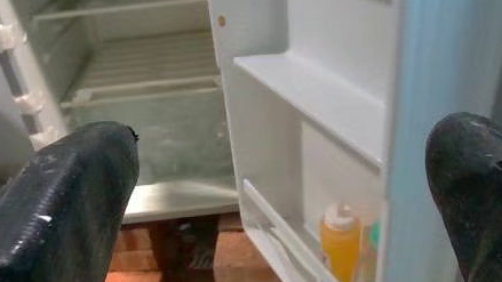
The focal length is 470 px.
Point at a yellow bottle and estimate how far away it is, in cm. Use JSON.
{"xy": [339, 226], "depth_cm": 56.9}
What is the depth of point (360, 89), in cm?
53.2
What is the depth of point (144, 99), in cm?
87.3
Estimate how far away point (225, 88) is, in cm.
67.4
